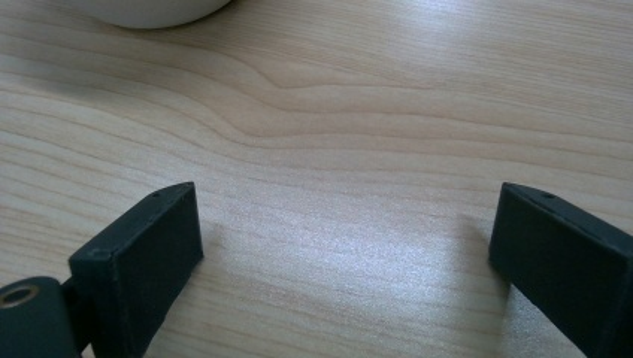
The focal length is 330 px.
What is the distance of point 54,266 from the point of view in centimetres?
9.8

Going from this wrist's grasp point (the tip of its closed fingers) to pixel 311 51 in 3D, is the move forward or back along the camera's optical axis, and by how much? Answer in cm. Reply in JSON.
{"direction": "forward", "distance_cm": 2.6}

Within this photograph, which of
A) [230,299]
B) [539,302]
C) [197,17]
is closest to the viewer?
[539,302]

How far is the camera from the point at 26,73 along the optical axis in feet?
0.438

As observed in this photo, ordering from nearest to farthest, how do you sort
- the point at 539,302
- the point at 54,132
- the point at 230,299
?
the point at 539,302 → the point at 230,299 → the point at 54,132

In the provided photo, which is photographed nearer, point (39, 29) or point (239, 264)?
point (239, 264)

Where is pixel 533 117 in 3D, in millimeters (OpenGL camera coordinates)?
(83, 23, -123)

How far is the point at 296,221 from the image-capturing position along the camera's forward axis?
104 mm

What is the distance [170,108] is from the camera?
0.125 meters

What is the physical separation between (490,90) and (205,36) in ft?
0.402

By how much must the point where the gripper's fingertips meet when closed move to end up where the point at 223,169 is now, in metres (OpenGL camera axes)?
(-0.041, 0.010, -0.001)

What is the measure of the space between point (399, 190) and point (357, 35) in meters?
0.076

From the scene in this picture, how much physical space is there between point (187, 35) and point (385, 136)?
0.325ft

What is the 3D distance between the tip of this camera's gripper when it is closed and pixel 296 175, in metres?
0.017

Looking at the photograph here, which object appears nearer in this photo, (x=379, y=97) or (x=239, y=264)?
(x=239, y=264)

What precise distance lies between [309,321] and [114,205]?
7.4 cm

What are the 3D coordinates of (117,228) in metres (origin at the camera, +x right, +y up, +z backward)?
(-0.039, -0.010, -0.063)

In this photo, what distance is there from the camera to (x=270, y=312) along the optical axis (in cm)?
9.2

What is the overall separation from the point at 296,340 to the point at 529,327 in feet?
0.214

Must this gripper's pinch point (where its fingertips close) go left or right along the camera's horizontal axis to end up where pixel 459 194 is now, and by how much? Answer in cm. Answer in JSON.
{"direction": "right", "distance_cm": 3.9}

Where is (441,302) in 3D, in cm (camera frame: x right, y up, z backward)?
(3.6, -3.6, -9.3)

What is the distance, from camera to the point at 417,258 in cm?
9.9

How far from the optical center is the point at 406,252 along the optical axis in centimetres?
10.0

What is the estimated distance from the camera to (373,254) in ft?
0.327

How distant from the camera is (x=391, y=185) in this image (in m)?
0.110

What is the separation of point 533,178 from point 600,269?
6.1cm

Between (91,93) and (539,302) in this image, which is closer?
(539,302)
